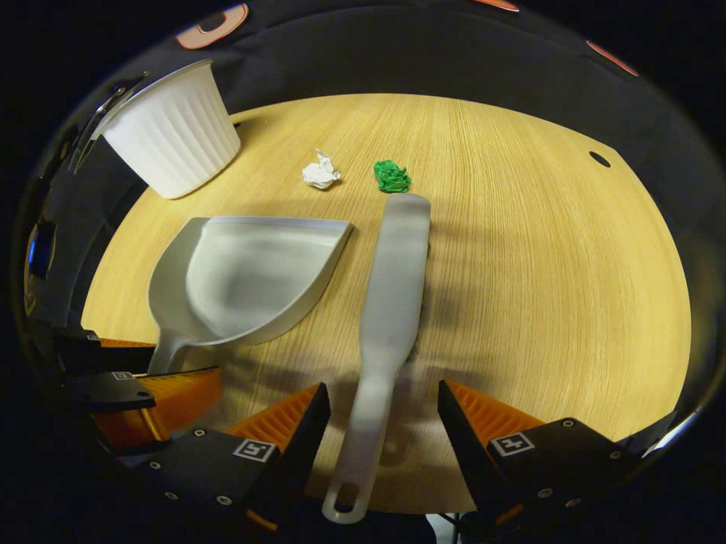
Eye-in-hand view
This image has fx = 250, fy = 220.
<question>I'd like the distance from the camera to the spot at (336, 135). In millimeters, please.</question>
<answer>approximately 309 mm</answer>
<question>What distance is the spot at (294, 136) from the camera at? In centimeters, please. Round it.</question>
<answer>approximately 33 cm</answer>
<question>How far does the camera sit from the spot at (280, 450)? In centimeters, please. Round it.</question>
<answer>approximately 7 cm</answer>
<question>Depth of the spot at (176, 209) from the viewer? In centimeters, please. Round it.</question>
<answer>approximately 28 cm</answer>
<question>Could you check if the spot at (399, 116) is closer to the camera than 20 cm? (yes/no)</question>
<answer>no</answer>
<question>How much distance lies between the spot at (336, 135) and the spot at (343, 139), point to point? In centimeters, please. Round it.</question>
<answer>approximately 2 cm</answer>
